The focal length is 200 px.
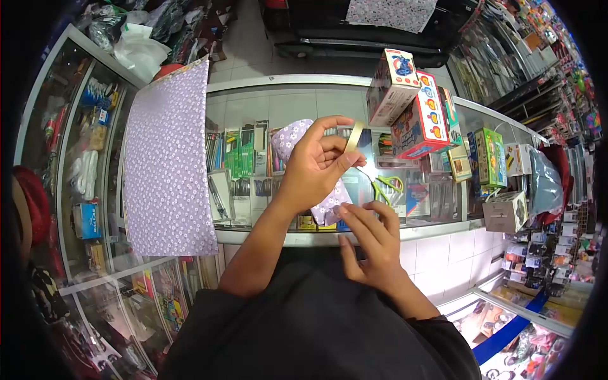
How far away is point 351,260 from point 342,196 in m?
0.100

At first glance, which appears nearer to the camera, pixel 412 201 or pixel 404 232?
pixel 404 232

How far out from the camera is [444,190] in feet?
1.837

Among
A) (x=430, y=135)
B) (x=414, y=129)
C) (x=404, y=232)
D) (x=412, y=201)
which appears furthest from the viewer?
(x=412, y=201)

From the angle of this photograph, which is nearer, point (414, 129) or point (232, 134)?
point (414, 129)

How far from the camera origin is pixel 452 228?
36.9 centimetres

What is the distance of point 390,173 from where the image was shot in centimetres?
57.9

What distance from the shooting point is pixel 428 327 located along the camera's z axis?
0.680 feet

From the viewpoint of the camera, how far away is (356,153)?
0.256 metres

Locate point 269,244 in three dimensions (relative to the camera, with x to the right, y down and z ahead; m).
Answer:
(-0.066, 0.091, 0.292)

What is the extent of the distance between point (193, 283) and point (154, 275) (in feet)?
1.480

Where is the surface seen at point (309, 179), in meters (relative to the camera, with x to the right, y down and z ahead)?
(-0.002, -0.010, 0.244)

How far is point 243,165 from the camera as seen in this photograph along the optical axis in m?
0.581

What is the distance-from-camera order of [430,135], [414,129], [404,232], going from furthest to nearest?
1. [404,232]
2. [414,129]
3. [430,135]

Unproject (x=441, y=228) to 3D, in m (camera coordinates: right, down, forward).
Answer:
(0.299, 0.095, 0.367)

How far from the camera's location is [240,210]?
0.556 meters

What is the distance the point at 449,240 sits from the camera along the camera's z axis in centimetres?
140.2

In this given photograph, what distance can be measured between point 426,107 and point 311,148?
207 mm

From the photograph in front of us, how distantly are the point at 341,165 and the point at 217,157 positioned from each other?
48.7 cm

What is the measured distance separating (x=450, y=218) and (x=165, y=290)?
1410mm

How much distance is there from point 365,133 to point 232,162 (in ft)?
1.419

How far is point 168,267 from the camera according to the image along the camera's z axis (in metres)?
0.752
